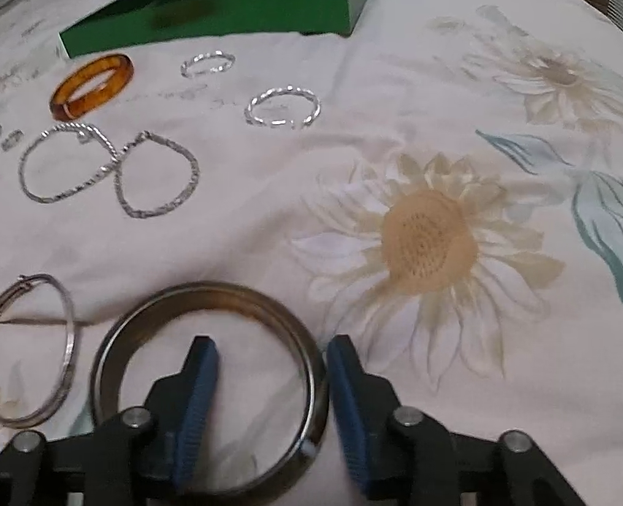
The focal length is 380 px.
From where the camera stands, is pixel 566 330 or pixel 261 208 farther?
pixel 261 208

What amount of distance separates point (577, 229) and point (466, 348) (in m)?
0.073

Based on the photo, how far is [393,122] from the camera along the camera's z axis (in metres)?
0.169

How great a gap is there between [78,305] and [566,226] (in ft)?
0.637

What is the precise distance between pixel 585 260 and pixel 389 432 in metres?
0.099

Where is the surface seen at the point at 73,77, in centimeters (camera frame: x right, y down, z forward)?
(-19.6, -14.8, 24.5)

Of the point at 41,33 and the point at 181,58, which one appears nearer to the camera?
the point at 181,58

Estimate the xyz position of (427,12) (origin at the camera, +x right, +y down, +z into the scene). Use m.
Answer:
(0.105, -0.204, 0.265)

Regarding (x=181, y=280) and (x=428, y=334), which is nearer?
(x=428, y=334)

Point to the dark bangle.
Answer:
(316, 390)

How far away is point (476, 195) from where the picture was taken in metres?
0.136

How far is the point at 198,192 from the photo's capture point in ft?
0.504

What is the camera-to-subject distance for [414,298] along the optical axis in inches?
4.48

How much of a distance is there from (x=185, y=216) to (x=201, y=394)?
0.078m

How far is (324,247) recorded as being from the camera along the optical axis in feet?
0.422

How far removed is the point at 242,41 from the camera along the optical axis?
0.823 feet

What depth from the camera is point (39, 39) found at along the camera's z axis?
40.1 centimetres

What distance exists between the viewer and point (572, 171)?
0.462 ft
